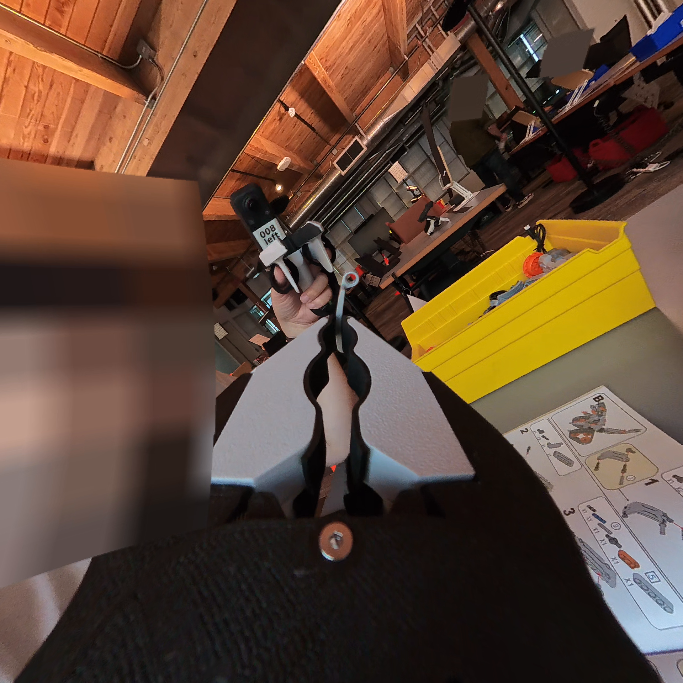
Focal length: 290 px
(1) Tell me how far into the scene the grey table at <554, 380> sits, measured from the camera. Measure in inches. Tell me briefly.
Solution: From the viewpoint of this photo, the grey table at <554, 380> is 12.7 inches away.
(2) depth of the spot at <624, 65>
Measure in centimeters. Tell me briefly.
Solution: In camera coordinates, the spot at <624, 65> has a depth of 201.4 centimeters.
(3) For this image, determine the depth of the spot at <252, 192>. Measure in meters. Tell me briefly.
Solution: The camera sees the spot at <252, 192> at a depth of 0.372 meters.
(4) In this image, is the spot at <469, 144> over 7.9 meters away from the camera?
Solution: no
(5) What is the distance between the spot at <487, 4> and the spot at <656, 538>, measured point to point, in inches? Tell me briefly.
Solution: Between the spot at <487, 4> and the spot at <656, 538>, the distance is 302.7 inches.
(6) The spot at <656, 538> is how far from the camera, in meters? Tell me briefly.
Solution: The spot at <656, 538> lies at roughly 0.161 meters from the camera.
